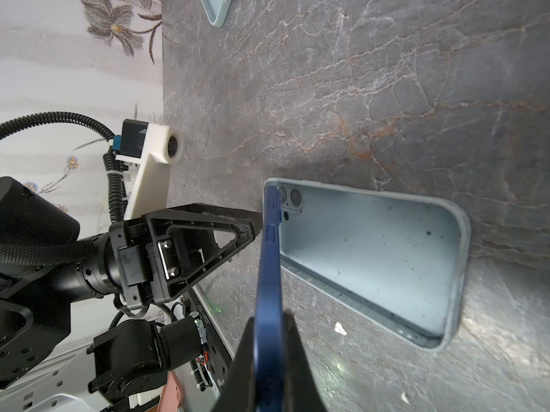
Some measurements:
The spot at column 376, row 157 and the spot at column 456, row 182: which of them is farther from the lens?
The spot at column 376, row 157 is further away.
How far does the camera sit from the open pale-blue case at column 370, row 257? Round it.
Looks like 15 centimetres.
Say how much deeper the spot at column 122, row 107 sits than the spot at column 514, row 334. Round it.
That's about 39 centimetres.
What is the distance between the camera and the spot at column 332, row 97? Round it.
Its depth is about 16 centimetres.
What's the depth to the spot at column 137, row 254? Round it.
About 18 centimetres from the camera.
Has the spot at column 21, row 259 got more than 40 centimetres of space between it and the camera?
No.
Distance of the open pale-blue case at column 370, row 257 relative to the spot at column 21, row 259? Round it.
About 24 centimetres apart.
